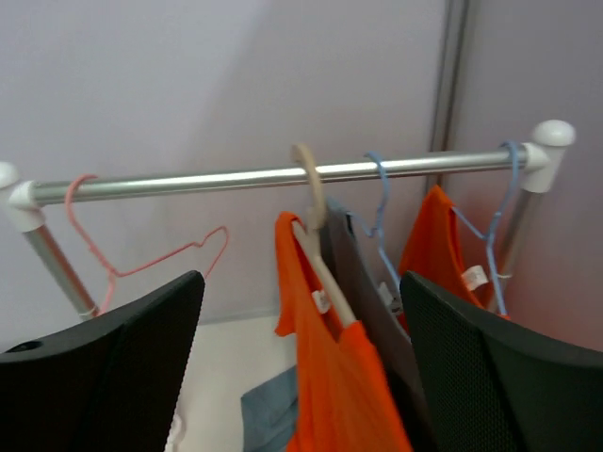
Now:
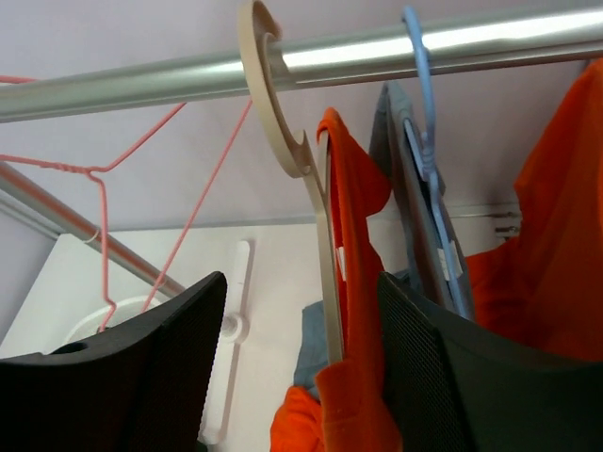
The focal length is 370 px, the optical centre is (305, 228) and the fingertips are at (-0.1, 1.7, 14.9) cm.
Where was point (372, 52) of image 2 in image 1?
[358, 167]
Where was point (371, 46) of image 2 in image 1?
[357, 165]
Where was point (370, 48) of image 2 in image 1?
[357, 165]
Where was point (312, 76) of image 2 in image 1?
[331, 177]
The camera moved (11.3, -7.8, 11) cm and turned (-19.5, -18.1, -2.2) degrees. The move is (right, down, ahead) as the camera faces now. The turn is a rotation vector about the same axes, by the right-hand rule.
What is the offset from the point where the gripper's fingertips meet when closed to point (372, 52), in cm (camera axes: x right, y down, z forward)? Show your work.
In image 1: (358, 167)
Lens distortion: small
Corrected for the turn = (358, 167) rotated by (19.5, 18.1, 2.2) degrees = (512, 12)
Disparity in x = 512 - 372 = 140 px
Pixels from centre = 512 - 305 = 207 px
Depth = (focal length · move right - pixels from centre · move ahead) / disparity = (370 · 11.3 - 207 · 11) / 140 = (4181 - 2277) / 140 = 1904 / 140 = 13.6 cm
Right of the camera = (x - centre x) · depth / focal length = (372 - 305) · 13.6 / 370 = 2.5 cm
Down from the camera = (y - centre y) · depth / focal length = (52 - 228) · 13.6 / 370 = -6.5 cm
Offset = (right, down, depth) - fingertips = (2.5, -6.5, 13.6) - (-0.1, 1.7, 14.9) = (2.6, -8.2, -1.3) cm
Is that point where the fingertips would close? no
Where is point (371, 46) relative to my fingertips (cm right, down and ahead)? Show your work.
In image 1: (357, 165)
Lens distortion: small
Corrected for the turn = (357, 165) rotated by (19.5, 18.1, 2.2) degrees = (511, 9)
Disparity in x = 511 - 371 = 140 px
Pixels from centre = 511 - 305 = 206 px
Depth = (focal length · move right - pixels from centre · move ahead) / disparity = (370 · 11.3 - 206 · 11) / 140 = (4181 - 2266) / 140 = 1915 / 140 = 13.7 cm
Right of the camera = (x - centre x) · depth / focal length = (371 - 305) · 13.7 / 370 = 2.4 cm
Down from the camera = (y - centre y) · depth / focal length = (46 - 228) · 13.7 / 370 = -6.7 cm
Offset = (right, down, depth) - fingertips = (2.4, -6.7, 13.7) - (-0.1, 1.7, 14.9) = (2.5, -8.4, -1.2) cm
Is that point where the fingertips would close? no
